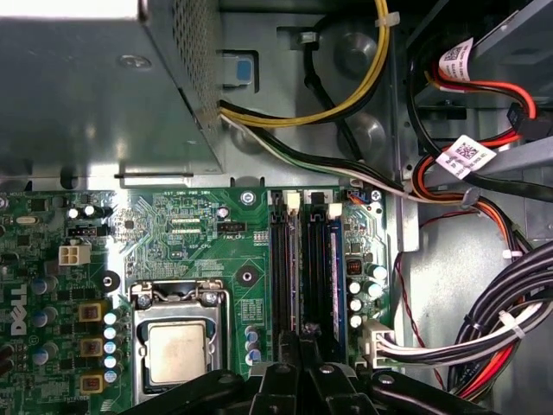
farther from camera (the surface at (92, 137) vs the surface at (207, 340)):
surface at (207, 340)
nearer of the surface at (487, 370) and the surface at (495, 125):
surface at (487, 370)
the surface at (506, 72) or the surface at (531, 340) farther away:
surface at (531, 340)
